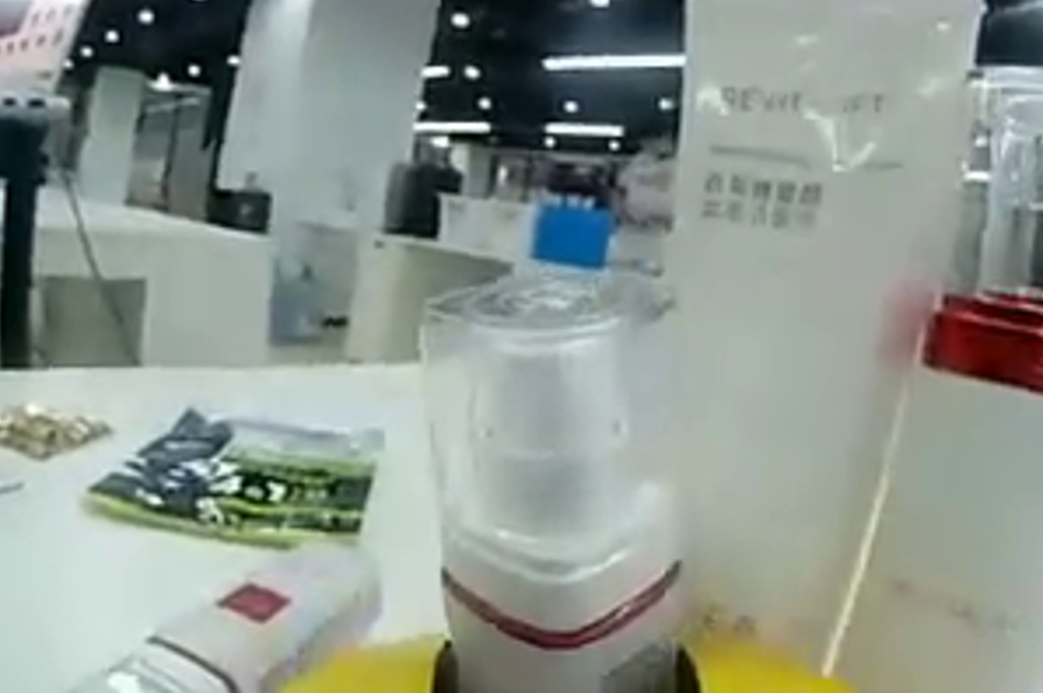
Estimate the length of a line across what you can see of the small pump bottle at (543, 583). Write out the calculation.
Actual span ≈ 3.4 cm
Edges: (441, 595), (681, 569)
Span in pixels = √((681 - 441)² + (595 - 569)²) = 241 px
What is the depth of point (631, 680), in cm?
9.8
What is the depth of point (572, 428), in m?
0.090
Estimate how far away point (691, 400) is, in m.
0.131
